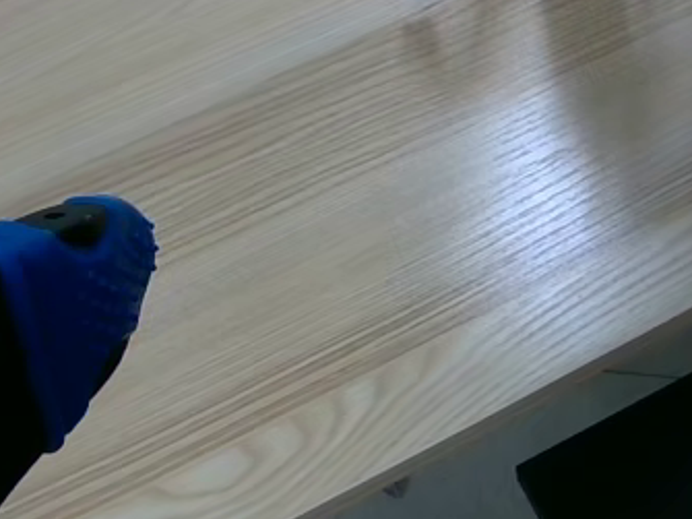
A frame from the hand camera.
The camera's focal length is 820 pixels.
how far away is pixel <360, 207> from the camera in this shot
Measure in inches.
13.7 inches
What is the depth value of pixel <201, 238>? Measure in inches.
14.1 inches
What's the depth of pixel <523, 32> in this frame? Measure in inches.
14.9 inches
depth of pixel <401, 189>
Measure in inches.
13.8 inches
